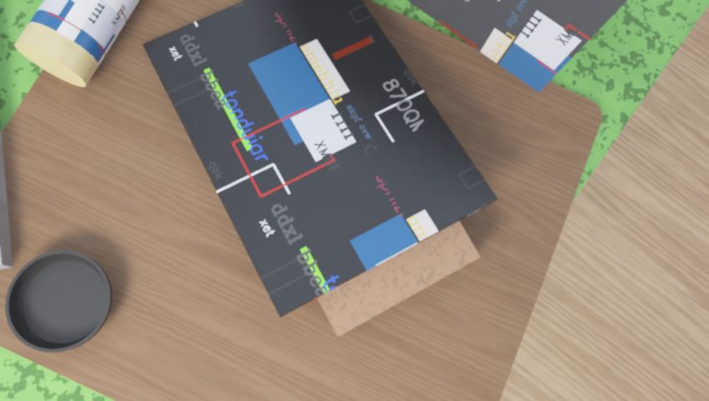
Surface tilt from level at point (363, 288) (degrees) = 0
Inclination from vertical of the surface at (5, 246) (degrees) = 0
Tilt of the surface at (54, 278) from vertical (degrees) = 90
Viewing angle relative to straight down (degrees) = 14
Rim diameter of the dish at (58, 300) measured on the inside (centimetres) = 5.4
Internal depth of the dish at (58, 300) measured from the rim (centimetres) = 1.0
